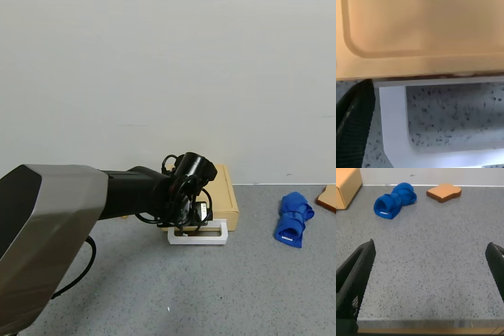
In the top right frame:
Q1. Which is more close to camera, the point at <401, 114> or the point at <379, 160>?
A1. point at <401, 114>

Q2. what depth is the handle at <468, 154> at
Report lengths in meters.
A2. 0.138

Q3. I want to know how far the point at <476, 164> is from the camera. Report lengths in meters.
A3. 0.138

